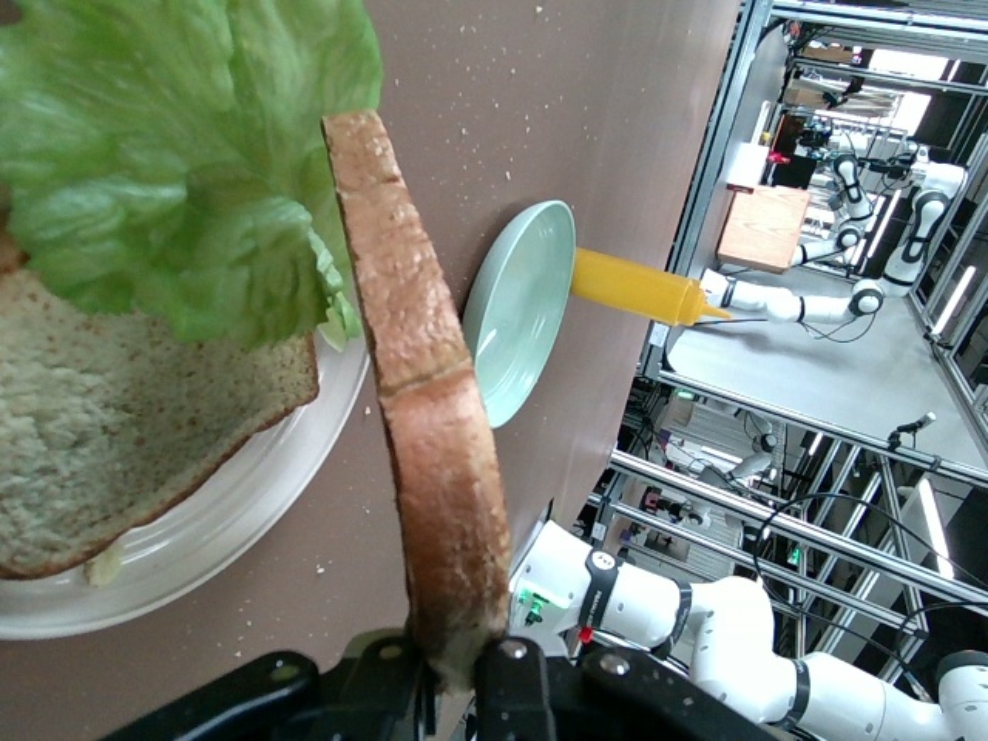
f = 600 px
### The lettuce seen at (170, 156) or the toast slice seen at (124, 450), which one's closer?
The lettuce

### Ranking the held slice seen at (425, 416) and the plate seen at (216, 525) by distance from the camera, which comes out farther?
The plate

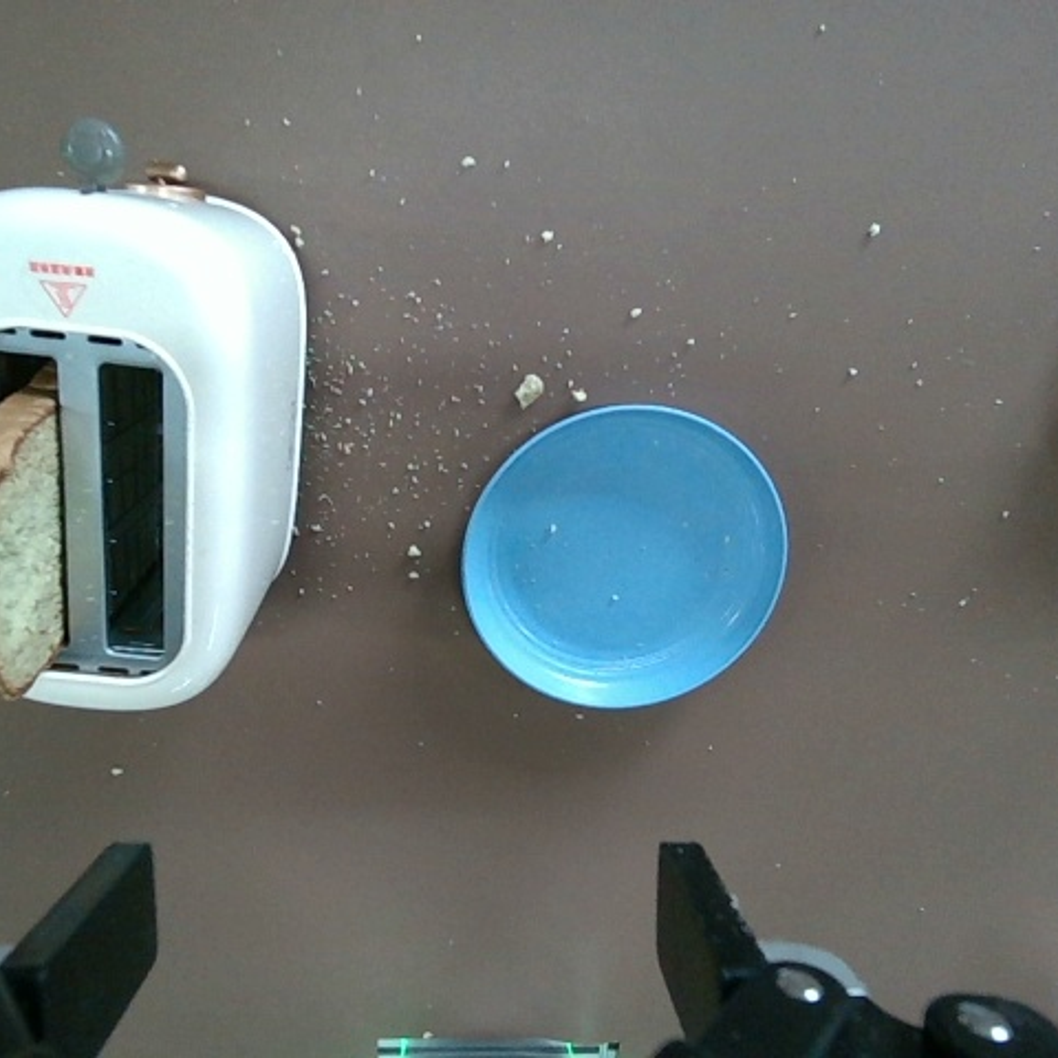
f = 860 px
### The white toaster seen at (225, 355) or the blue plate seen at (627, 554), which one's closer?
The white toaster

